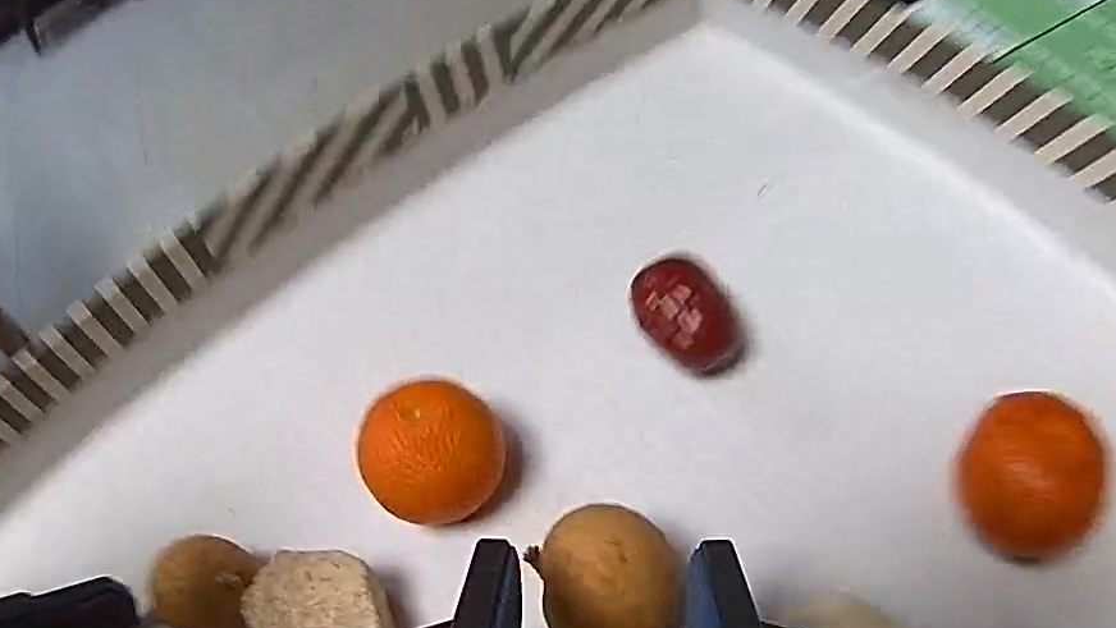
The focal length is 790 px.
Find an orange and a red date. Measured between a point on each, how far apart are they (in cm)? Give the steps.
Orange: at (430, 443), depth ≈ 15.4 cm
Red date: at (680, 305), depth ≈ 17.2 cm
Offset in the image plane ≈ 5.9 cm
Depth offset = 17.2 - 15.4 = 1.8 cm
Total distance = √(offset in the image plane² + depth offset²) = √(5.9² + 1.8²) = 6.2 cm
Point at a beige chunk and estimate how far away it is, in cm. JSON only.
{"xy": [316, 610], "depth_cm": 14.3}
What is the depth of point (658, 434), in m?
0.17
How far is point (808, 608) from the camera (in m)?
0.13
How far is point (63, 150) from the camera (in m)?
2.07
